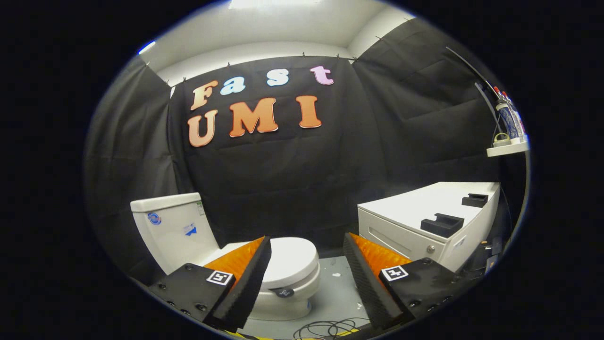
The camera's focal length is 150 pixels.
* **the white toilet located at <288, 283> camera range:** 12.2 inches
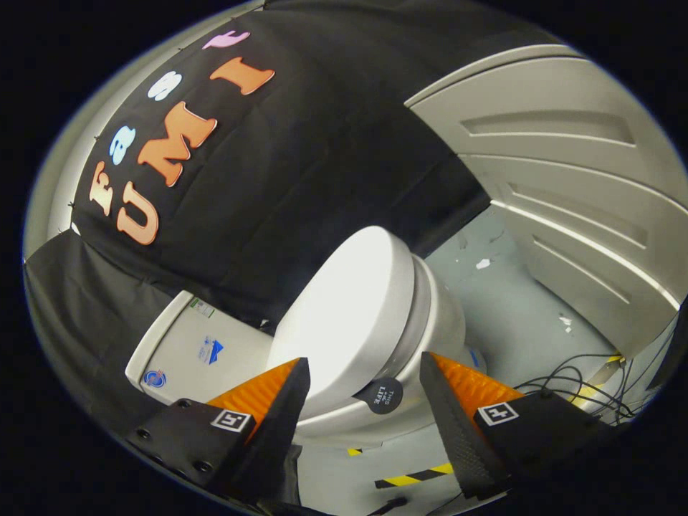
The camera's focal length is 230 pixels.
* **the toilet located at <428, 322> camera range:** 10.4 inches
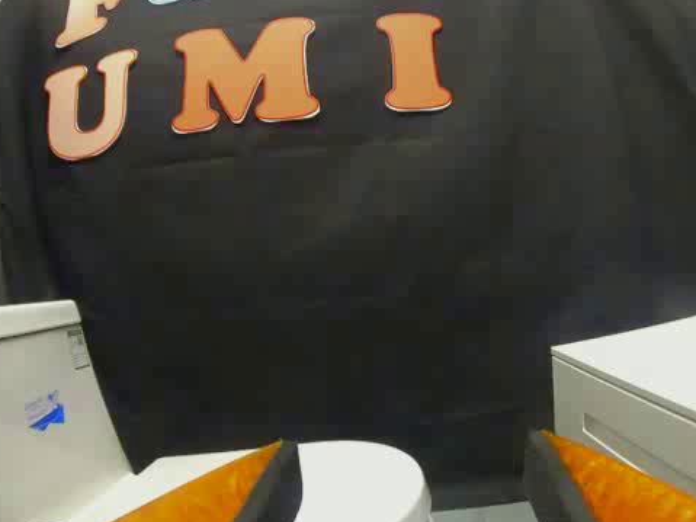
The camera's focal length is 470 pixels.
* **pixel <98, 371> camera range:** 53.8 inches
